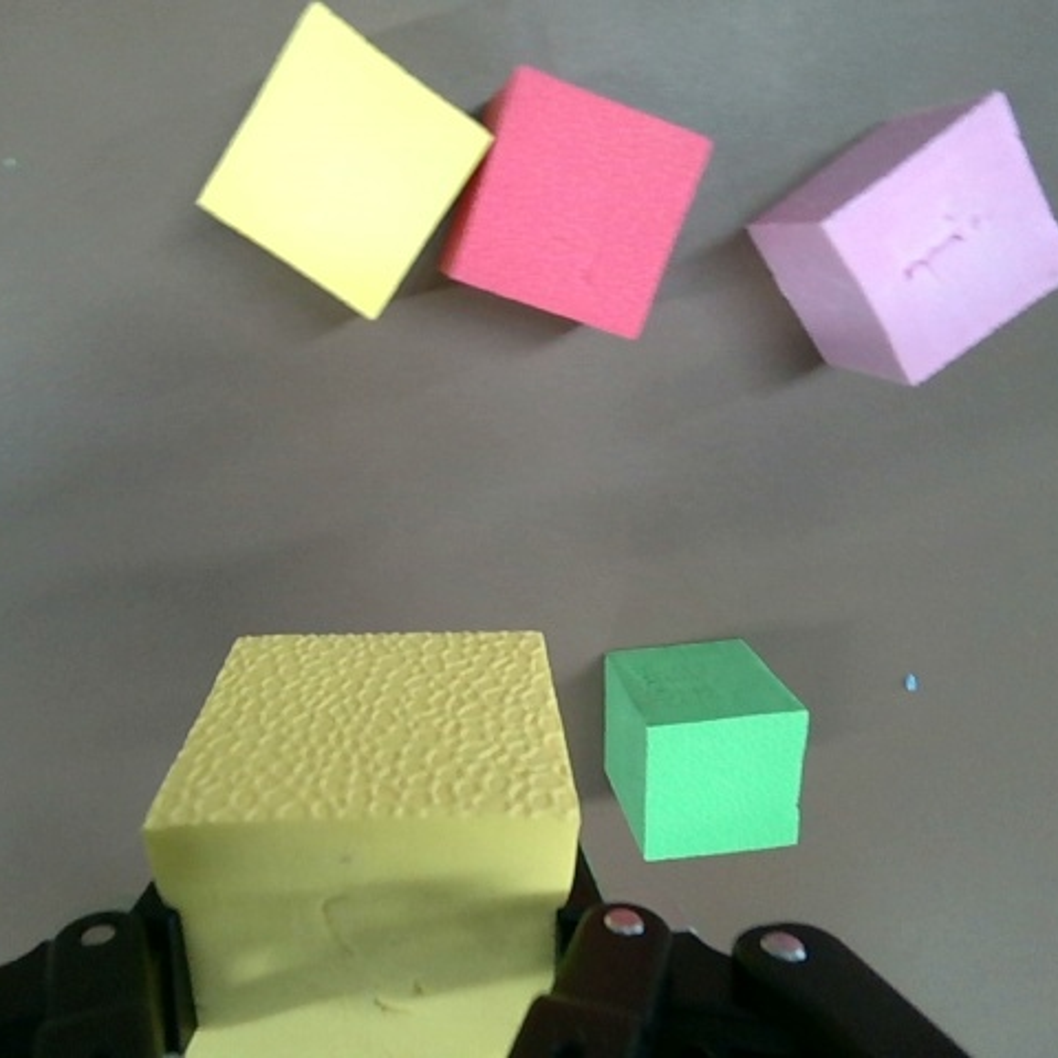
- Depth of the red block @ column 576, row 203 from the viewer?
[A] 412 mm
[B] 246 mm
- B
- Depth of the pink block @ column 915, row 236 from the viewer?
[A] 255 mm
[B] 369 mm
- A
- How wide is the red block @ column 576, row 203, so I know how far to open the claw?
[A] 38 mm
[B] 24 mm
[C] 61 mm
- C
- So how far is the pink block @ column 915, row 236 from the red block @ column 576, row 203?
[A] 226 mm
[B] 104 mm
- B
